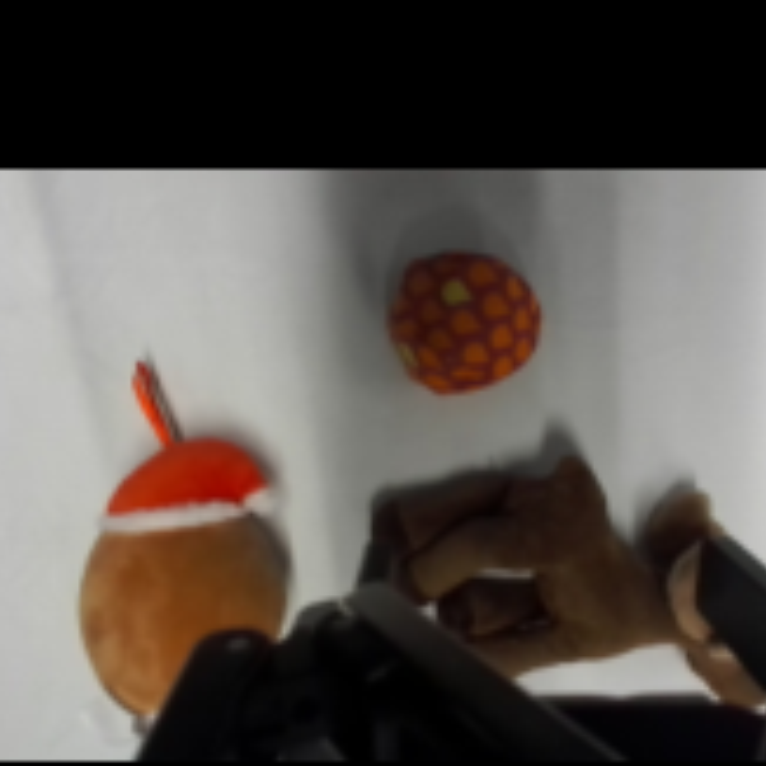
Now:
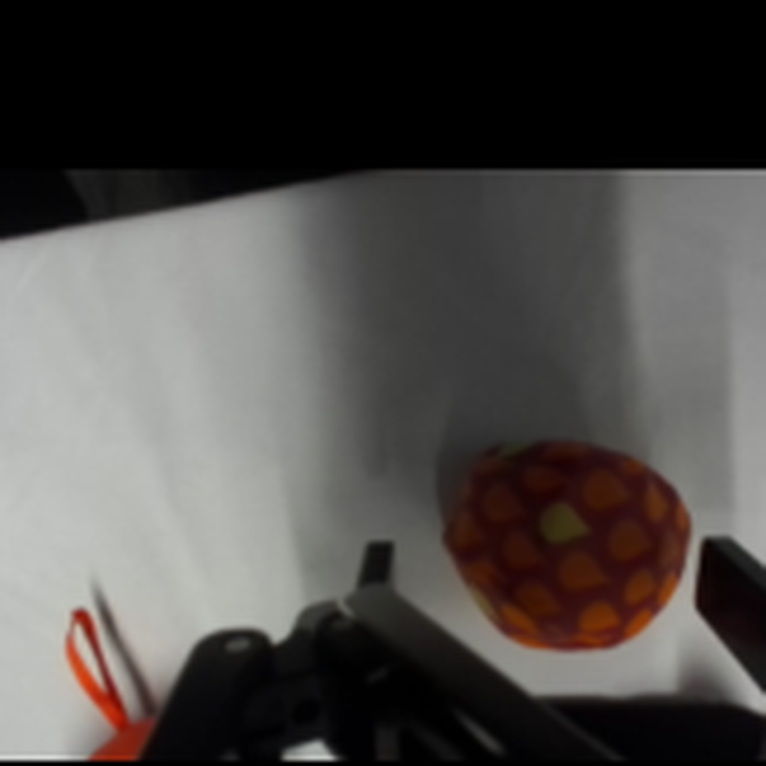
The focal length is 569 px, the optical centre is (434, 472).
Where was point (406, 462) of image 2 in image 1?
[366, 269]
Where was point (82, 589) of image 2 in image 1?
[138, 352]
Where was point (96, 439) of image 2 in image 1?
[151, 241]
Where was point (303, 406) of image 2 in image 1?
[296, 225]
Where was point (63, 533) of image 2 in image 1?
[126, 309]
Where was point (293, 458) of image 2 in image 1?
[288, 262]
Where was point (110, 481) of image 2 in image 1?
[160, 273]
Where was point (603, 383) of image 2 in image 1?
[500, 219]
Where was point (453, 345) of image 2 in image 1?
[399, 186]
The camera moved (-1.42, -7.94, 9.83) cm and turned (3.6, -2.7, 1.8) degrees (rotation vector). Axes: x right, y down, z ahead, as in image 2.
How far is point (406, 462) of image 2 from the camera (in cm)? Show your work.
In image 1: (366, 269)
Lens distortion: small
With the camera's turn undone = (366, 269) rotated by (-3.6, 2.7, -1.8) degrees = (389, 311)
Parallax in y = 311 - 462 = -151 px
Pixels from centre = 311 - 472 = -161 px
Depth = (focal length · move down - pixels from centre · move ahead) / parallax = (569 · (-7.94) - (-161) · 9.83) / (-151) = (-4517.86 - (-1582.63)) / (-151) = -2935.23 / (-151) = 19.4 cm
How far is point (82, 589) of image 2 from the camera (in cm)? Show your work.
In image 1: (138, 352)
Lens distortion: small
With the camera's turn undone = (138, 352) rotated by (-3.6, 2.7, -1.8) degrees = (171, 400)
Parallax in y = 400 - 589 = -189 px
Pixels from centre = 400 - 472 = -72 px
Depth = (focal length · move down - pixels from centre · move ahead) / parallax = (569 · (-7.94) - (-72) · 9.83) / (-189) = (-4517.86 - (-707.76)) / (-189) = -3810.1 / (-189) = 20.2 cm
